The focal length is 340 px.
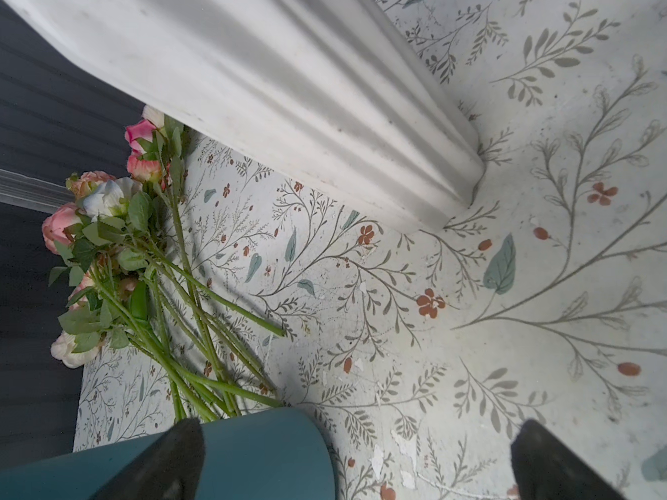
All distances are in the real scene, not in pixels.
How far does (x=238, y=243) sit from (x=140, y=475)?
332 millimetres

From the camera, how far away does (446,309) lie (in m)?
0.21

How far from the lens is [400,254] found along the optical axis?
23.9 centimetres

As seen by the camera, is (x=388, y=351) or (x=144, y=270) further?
(x=144, y=270)

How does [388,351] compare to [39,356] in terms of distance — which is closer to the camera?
[388,351]

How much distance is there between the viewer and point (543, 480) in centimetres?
7.7

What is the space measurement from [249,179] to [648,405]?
0.39 meters

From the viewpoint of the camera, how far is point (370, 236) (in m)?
0.26

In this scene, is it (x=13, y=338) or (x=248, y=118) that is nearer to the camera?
(x=248, y=118)

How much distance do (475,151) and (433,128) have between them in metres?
0.05

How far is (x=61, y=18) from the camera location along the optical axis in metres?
0.09

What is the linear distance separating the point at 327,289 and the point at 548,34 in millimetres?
225

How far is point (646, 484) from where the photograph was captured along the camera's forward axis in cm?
13.2

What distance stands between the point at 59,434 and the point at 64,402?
5.4 cm

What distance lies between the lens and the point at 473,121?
0.22 meters

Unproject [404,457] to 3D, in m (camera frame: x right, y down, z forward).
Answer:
(0.045, 0.122, 0.209)

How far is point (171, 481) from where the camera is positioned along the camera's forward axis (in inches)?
3.29

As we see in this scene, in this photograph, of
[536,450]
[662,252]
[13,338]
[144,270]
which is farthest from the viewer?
[13,338]

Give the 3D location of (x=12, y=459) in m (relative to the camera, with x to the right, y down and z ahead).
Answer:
(-0.552, 0.341, 0.629)

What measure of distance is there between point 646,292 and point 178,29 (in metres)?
0.20

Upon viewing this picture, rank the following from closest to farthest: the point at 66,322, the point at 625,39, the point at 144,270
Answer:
the point at 625,39 < the point at 144,270 < the point at 66,322

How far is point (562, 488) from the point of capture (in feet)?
0.23

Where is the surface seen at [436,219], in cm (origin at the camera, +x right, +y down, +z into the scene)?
(6.6, -1.8, 20.9)
